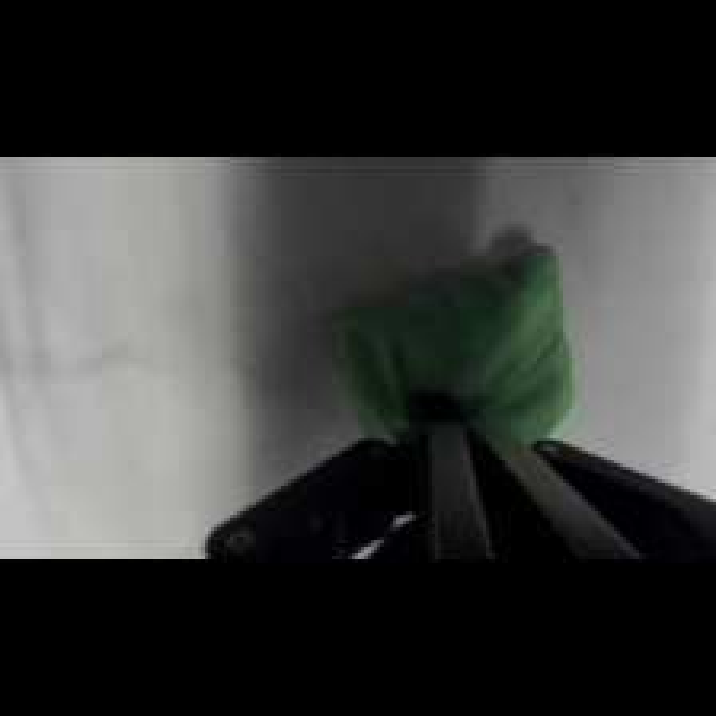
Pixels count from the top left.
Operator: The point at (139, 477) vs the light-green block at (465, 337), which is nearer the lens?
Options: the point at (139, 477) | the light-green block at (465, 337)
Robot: the light-green block at (465, 337)
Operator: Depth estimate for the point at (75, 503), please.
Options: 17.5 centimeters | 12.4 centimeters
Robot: 17.5 centimeters
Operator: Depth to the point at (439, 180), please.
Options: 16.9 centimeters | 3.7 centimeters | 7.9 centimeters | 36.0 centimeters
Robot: 16.9 centimeters
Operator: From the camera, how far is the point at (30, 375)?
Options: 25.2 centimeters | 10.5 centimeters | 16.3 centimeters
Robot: 16.3 centimeters
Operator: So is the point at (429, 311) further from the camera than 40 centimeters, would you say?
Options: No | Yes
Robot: No
